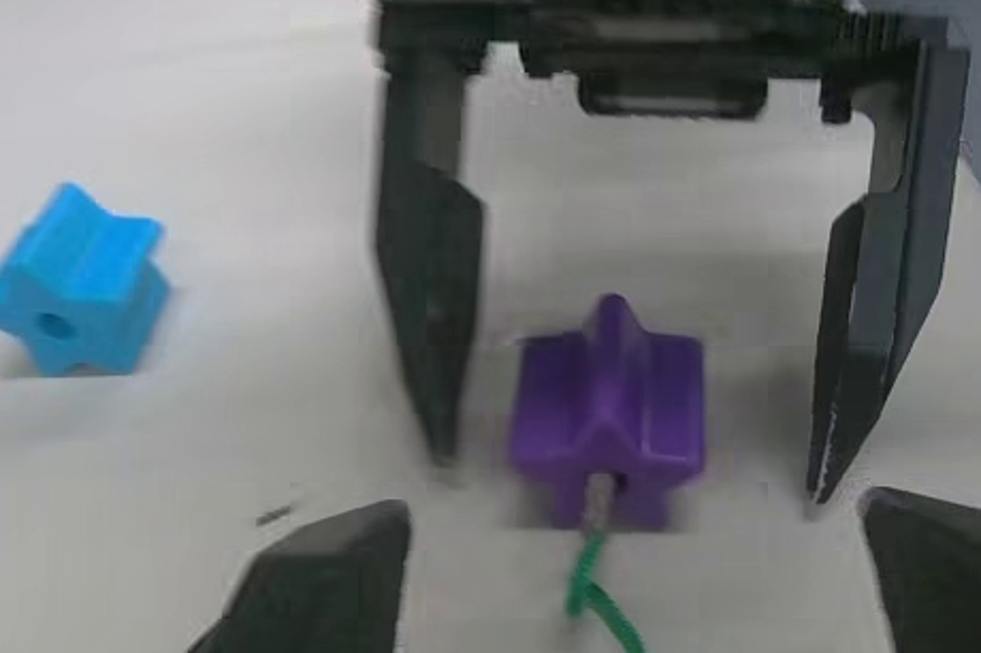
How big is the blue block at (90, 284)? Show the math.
Physical size ≈ 3.8 cm
Endpoints: (34, 359), (139, 219)
Apparent size = sqrt((139 - 34)^2 + (359 - 219)^2) = 175 px
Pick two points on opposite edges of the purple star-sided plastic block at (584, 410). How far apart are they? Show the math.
Physical size ≈ 3.0 cm
Endpoints: (517, 409), (703, 413)
Apparent size = sqrt((703 - 517)^2 + (413 - 409)^2) = 186 px
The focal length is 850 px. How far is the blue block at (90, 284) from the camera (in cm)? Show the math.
Distance from the camera = focal length * physical size / apparent size = 850 * 3.8 / 175 = 18.5 cm
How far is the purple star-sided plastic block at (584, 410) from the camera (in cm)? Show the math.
Distance from the camera = focal length * physical size / apparent size = 850 * 3.0 / 186 = 13.7 cm
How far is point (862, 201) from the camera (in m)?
0.136
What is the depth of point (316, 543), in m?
0.080
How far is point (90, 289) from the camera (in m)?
0.170
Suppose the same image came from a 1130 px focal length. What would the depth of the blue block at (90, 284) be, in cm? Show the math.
Distance from the camera = focal length * physical size / apparent size = 1130 * 3.8 / 175 = 24.5 cm
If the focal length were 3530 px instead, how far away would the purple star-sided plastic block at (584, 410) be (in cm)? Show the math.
Distance from the camera = focal length * physical size / apparent size = 3530 * 3.0 / 186 = 56.9 cm
